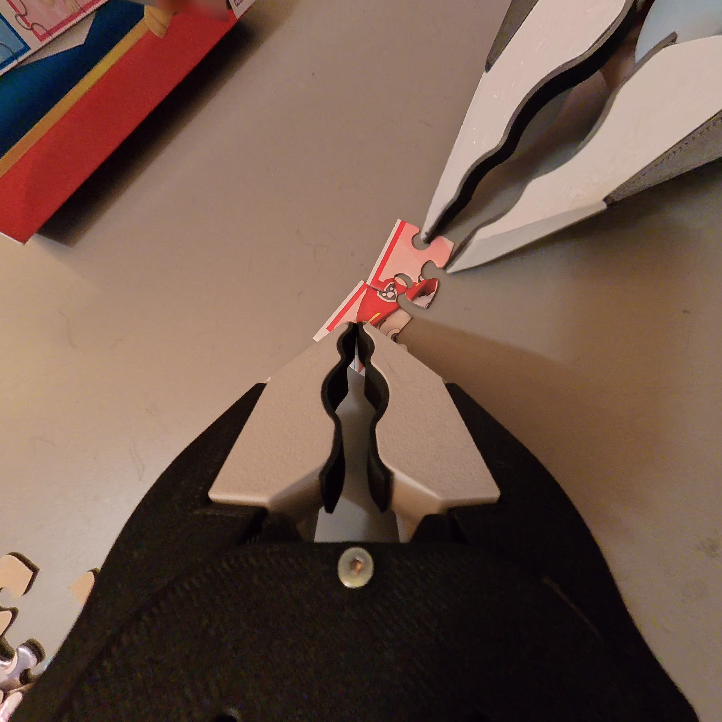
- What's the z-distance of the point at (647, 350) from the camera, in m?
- 0.148 m from the camera.
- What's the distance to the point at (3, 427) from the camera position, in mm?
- I'd say 153 mm.
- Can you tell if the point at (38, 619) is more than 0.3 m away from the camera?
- no
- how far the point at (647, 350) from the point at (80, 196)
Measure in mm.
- Roughly 310 mm.
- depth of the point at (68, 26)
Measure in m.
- I'd say 0.126 m.
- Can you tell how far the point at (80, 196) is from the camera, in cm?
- About 17.0 cm.
